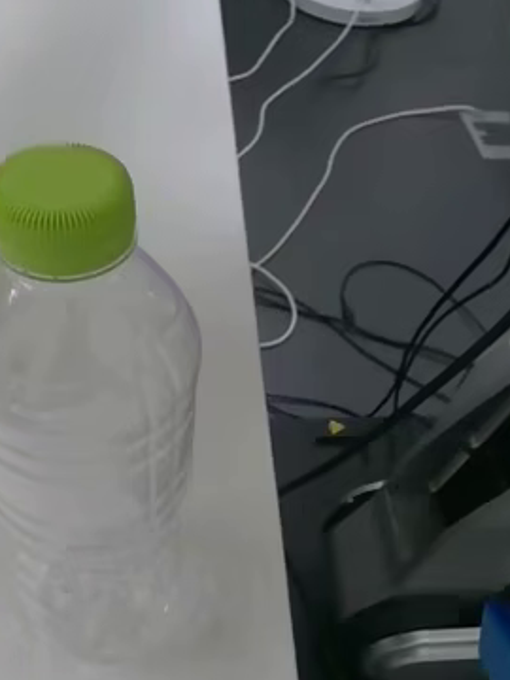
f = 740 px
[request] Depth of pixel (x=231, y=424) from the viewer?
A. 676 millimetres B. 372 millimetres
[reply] B.
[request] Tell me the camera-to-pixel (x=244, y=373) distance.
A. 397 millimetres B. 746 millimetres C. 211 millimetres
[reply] A.
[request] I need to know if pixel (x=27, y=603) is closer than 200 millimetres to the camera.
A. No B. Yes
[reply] A.
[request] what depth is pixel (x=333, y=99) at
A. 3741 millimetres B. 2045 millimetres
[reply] B.
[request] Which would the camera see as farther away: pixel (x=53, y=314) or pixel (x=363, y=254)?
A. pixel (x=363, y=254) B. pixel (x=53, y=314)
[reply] A.
